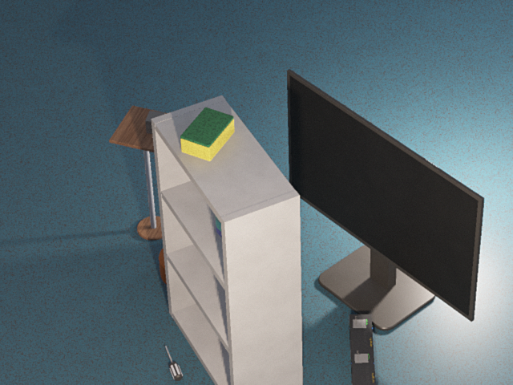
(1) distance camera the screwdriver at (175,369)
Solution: Approx. 342 cm.
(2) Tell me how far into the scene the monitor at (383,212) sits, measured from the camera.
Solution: Approx. 343 cm.
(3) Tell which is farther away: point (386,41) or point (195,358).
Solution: Point (386,41).
